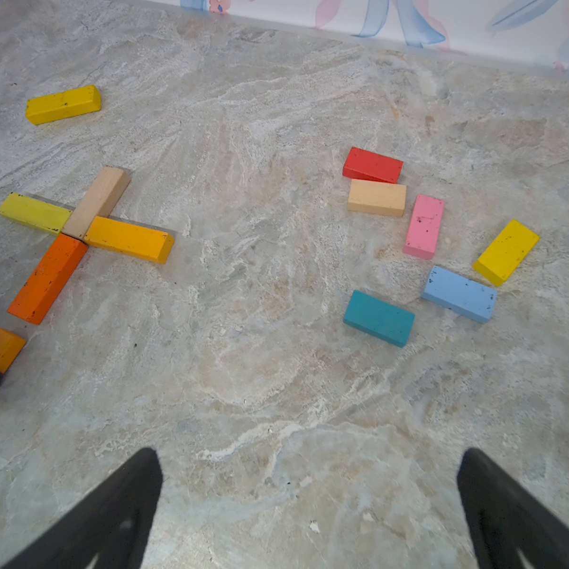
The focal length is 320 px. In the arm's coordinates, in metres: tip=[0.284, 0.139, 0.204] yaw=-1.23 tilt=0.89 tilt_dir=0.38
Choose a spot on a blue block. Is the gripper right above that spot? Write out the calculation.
Blue block: at (459, 294)
Going straight down, the gripper lands at: (325, 449)
Error right in the image: about 0.126 m
Error up in the image: about 0.123 m
Image right, in the arm's axes = (cos(yaw), sin(yaw)) = (cos(-1.23), sin(-1.23)) = (0.334, -0.942)
Image up, in the arm's axes = (-sin(yaw), cos(yaw)) = (0.942, 0.334)
Move = error right * image right + error up * image up = 0.126 * (0.334, -0.942) + 0.123 * (0.942, 0.334) = (0.158, -0.078) m
New position = tip + move = (0.284, 0.139) + (0.158, -0.078) = (0.442, 0.061) m
Length of the move = sqrt(0.158^2 + (-0.078)^2) = 0.176 m
Lined up (within 0.02 m)? 0.176 >= 0.02, so no
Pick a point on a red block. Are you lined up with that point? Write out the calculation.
Red block: at (371, 165)
Going straight down, the gripper lands at: (325, 449)
Error right in the image: about 0.055 m
Error up in the image: about 0.268 m
Image right, in the arm's axes = (cos(yaw), sin(yaw)) = (cos(-1.23), sin(-1.23)) = (0.334, -0.942)
Image up, in the arm's axes = (-sin(yaw), cos(yaw)) = (0.942, 0.334)
Move = error right * image right + error up * image up = 0.055 * (0.334, -0.942) + 0.268 * (0.942, 0.334) = (0.271, 0.038) m
New position = tip + move = (0.284, 0.139) + (0.271, 0.038) = (0.555, 0.177) m
Length of the move = sqrt(0.271^2 + 0.038^2) = 0.274 m
Lined up (within 0.02 m)? 0.274 >= 0.02, so no
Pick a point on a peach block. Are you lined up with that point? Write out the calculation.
Peach block: at (376, 197)
Going straight down, the gripper lands at: (325, 449)
Error right in the image: about 0.056 m
Error up in the image: about 0.227 m
Image right, in the arm's axes = (cos(yaw), sin(yaw)) = (cos(-1.23), sin(-1.23)) = (0.334, -0.942)
Image up, in the arm's axes = (-sin(yaw), cos(yaw)) = (0.942, 0.334)
Move = error right * image right + error up * image up = 0.056 * (0.334, -0.942) + 0.227 * (0.942, 0.334) = (0.233, 0.023) m
New position = tip + move = (0.284, 0.139) + (0.233, 0.023) = (0.517, 0.162) m
Length of the move = sqrt(0.233^2 + 0.023^2) = 0.234 m
Lined up (within 0.02 m)? 0.234 >= 0.02, so no
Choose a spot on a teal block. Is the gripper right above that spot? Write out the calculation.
Teal block: at (379, 318)
Going straight down, the gripper lands at: (325, 449)
Error right in the image: about 0.050 m
Error up in the image: about 0.102 m
Image right, in the arm's axes = (cos(yaw), sin(yaw)) = (cos(-1.23), sin(-1.23)) = (0.334, -0.942)
Image up, in the arm's axes = (-sin(yaw), cos(yaw)) = (0.942, 0.334)
Move = error right * image right + error up * image up = 0.050 * (0.334, -0.942) + 0.102 * (0.942, 0.334) = (0.113, -0.013) m
New position = tip + move = (0.284, 0.139) + (0.113, -0.013) = (0.397, 0.126) m
Length of the move = sqrt(0.113^2 + (-0.013)^2) = 0.114 m
Lined up (within 0.02 m)? 0.114 >= 0.02, so no
